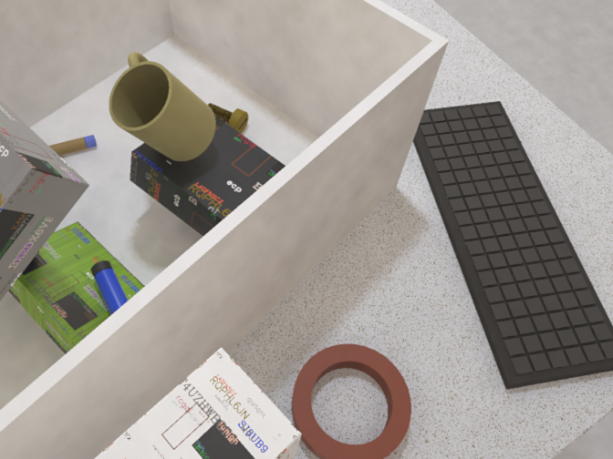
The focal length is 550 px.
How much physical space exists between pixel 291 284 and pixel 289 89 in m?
0.249

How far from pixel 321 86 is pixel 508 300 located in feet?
1.017

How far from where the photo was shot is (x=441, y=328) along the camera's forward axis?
0.576 meters

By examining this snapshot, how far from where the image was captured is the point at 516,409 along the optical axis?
0.539 metres

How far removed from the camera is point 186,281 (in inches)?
14.26

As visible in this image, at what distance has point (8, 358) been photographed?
1.727 feet

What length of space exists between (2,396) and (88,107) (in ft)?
1.215

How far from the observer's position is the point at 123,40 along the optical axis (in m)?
0.706

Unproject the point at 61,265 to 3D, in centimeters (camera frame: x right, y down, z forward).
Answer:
(-23.9, 3.5, 52.2)

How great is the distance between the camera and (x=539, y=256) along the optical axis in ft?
2.006

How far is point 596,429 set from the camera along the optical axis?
1396 mm

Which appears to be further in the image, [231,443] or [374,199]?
[374,199]

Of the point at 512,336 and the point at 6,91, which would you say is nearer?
the point at 512,336

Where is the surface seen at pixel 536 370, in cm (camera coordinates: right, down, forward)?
(22.4, 13.7, 54.3)

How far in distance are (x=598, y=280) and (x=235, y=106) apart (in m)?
0.479

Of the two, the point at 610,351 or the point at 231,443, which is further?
the point at 610,351

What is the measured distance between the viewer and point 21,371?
20.51 inches
